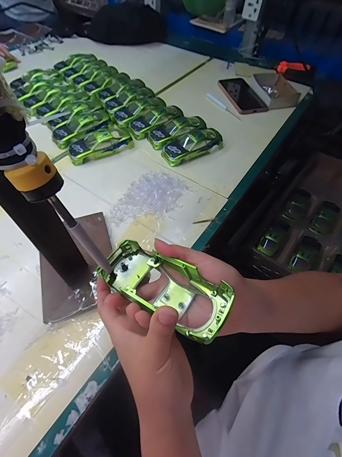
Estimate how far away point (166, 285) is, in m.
0.21
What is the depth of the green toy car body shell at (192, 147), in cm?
49.4
